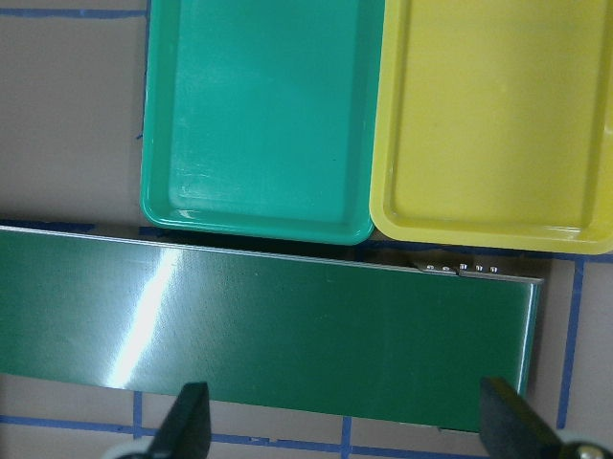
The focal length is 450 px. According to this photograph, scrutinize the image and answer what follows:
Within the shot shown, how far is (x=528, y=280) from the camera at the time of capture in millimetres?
415

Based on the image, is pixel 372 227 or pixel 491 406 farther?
pixel 372 227

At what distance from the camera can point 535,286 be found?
414mm

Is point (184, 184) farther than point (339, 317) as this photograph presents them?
Yes

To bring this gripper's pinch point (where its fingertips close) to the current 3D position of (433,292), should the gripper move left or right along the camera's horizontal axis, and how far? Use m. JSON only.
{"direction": "right", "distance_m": 0.106}

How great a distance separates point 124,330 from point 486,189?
40.0 cm

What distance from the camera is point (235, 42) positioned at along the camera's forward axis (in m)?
0.479

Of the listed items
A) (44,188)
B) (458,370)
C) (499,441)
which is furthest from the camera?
(44,188)

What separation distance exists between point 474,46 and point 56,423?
25.22 inches

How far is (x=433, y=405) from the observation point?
0.427 m

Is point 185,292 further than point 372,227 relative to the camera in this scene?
No

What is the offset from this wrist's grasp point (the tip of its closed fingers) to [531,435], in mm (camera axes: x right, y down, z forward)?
(44, -6, -49)

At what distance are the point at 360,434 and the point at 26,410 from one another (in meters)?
0.400

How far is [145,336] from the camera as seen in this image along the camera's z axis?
1.443 ft

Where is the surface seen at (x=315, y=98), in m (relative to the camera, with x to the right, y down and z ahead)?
(0.008, -0.142, 0.479)

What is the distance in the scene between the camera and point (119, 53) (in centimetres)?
48.9

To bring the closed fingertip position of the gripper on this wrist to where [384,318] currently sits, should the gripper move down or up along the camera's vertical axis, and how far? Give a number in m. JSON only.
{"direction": "down", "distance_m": 0.027}

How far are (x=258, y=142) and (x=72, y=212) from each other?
0.229 m

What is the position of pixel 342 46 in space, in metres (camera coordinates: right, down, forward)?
(0.036, -0.195, 0.472)

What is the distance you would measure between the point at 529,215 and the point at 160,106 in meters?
0.411

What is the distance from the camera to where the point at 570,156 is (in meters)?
0.468

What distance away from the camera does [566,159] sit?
0.469m

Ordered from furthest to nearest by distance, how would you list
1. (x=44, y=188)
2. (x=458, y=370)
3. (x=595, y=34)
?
(x=44, y=188)
(x=595, y=34)
(x=458, y=370)

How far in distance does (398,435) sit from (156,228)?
36.2 cm

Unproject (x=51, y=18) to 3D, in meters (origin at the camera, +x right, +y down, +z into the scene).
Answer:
(-0.285, -0.234, 0.490)

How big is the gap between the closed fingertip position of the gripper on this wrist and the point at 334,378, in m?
0.284

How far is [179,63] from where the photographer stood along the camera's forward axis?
1.587ft
